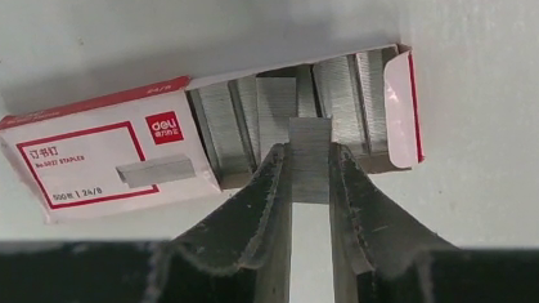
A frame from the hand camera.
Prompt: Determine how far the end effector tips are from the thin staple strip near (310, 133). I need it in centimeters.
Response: 0.7 centimeters.

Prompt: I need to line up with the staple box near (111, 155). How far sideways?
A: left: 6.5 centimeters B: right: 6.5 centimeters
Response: A

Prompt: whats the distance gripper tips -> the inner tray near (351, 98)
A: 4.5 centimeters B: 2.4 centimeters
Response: B

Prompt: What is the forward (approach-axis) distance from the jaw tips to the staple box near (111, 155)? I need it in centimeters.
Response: 0.7 centimeters.

